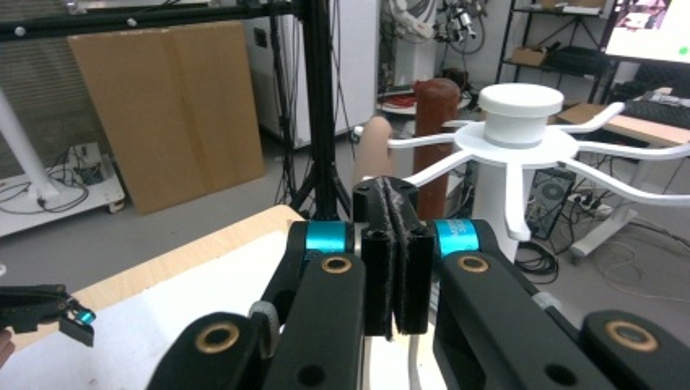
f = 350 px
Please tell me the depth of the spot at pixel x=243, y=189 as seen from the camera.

209.0 cm

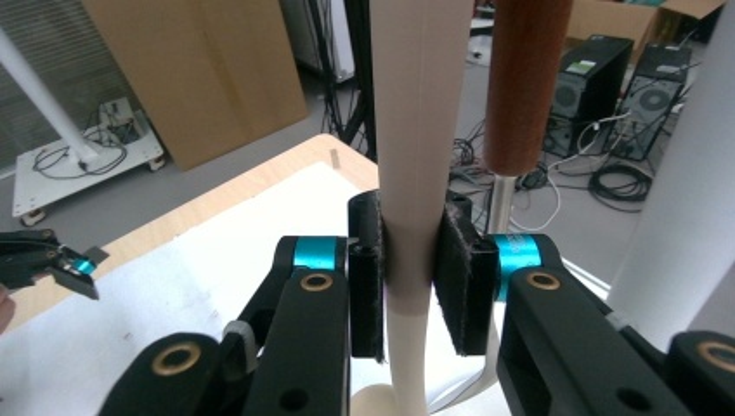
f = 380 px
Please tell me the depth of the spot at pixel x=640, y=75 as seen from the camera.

130.7 cm

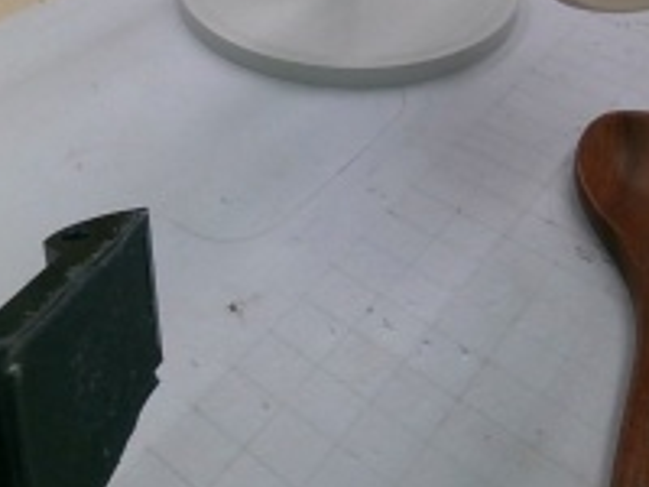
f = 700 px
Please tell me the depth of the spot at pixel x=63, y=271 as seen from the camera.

8.2 cm

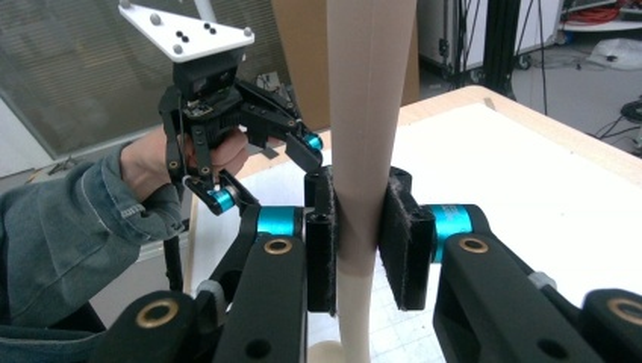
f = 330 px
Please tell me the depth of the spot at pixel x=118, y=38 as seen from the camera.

219.5 cm

